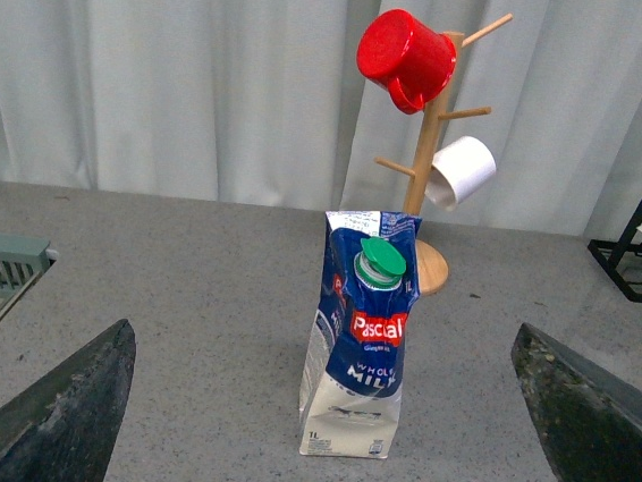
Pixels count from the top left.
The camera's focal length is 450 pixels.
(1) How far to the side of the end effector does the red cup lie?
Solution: right: 108mm
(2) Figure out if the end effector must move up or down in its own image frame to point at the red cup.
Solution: up
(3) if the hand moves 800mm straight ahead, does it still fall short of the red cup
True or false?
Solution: false
